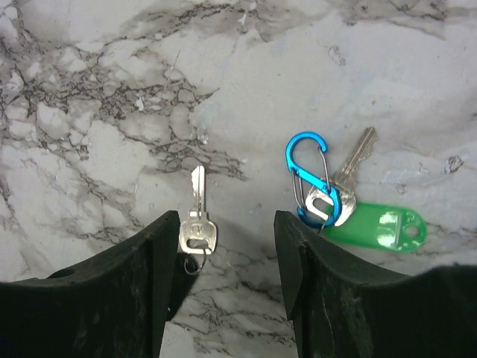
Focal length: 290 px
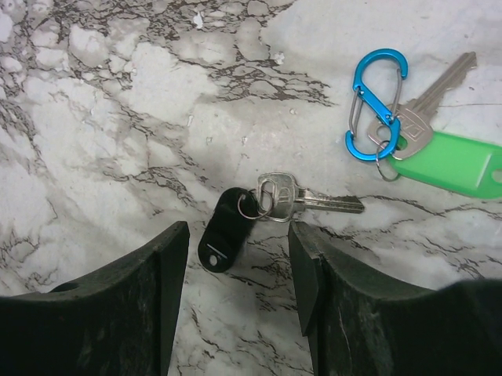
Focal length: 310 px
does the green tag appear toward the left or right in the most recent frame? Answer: Right.
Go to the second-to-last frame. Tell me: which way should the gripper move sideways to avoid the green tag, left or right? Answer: Left.
